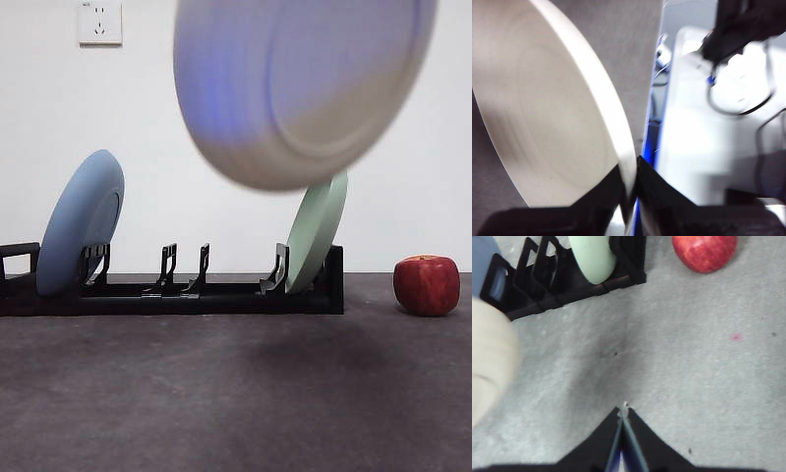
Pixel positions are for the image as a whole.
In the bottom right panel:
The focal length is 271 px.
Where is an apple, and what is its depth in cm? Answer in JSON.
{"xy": [705, 241], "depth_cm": 30.6}
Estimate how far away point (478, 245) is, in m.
0.495
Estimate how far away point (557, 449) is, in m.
0.375
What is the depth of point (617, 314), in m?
0.414
